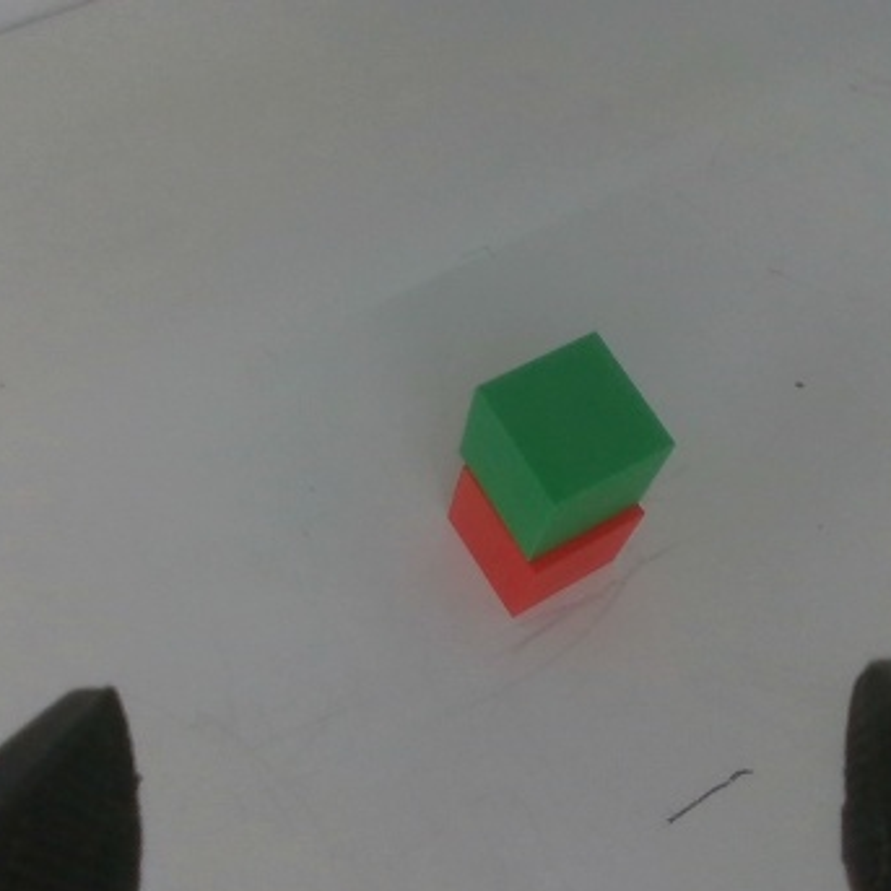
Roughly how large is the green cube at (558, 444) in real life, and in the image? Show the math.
Physical size ≈ 6.2 cm
Edge pixels: (486, 490), (637, 394)
Size in pixels = √((637 − 486)² + (490 − 394)²) = 179 px
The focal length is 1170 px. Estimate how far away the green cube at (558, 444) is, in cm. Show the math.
Depth = focal length × physical size / size in pixels = 1170 × 6.2 / 179 = 40.5 cm
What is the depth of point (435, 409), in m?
0.514
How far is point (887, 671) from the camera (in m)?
0.114
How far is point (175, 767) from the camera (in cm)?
43.0
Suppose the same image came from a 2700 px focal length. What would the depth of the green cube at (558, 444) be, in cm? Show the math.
Depth = focal length × physical size / size in pixels = 2700 × 6.2 / 179 = 93.5 cm
